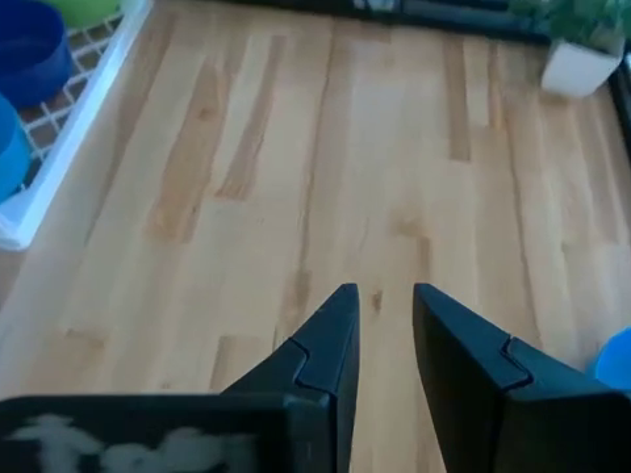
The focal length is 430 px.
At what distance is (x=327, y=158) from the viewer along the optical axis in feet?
1.444

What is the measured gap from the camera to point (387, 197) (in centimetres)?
42.1

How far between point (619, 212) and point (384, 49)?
1.064 ft

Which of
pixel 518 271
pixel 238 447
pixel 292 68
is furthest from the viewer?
pixel 292 68

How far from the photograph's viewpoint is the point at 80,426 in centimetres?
3.6

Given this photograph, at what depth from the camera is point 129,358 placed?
0.350m

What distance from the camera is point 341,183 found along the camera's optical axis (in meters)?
0.427

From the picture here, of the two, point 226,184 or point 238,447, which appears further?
point 226,184

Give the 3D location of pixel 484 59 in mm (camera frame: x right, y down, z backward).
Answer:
(211, -221, -515)

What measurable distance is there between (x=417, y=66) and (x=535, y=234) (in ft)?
0.805

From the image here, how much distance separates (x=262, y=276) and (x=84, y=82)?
0.288m

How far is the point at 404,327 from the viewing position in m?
0.362

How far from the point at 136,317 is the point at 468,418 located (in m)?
0.343

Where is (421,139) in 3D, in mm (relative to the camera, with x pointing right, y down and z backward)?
(114, -104, -454)

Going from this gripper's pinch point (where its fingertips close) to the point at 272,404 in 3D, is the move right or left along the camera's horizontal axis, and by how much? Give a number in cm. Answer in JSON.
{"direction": "left", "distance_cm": 2.4}

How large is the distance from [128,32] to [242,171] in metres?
0.228

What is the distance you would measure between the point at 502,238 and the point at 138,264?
33.5 cm

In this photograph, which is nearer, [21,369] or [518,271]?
[21,369]

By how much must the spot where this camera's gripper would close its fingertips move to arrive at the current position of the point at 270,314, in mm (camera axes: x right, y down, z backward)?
(-58, 48, -259)

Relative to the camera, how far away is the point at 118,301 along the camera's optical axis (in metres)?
0.370

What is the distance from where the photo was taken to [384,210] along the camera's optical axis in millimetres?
414

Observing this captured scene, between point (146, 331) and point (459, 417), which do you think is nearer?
point (459, 417)

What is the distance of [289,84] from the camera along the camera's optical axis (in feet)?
1.593

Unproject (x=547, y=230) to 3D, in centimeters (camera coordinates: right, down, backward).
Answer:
(23.1, -0.6, -40.7)

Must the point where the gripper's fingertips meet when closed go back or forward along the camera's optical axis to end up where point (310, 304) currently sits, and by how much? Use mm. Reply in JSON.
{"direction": "forward", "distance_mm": 263}

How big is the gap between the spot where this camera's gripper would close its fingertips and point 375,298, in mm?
270

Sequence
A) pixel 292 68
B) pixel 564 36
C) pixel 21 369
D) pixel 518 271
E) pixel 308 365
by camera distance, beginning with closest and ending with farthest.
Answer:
pixel 308 365, pixel 21 369, pixel 518 271, pixel 564 36, pixel 292 68
